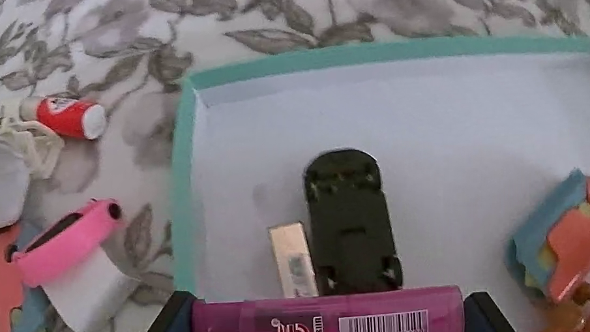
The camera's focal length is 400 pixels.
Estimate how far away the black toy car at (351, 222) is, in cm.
17.6
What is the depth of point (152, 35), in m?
0.250
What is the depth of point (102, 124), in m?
0.222
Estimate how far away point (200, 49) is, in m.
0.242
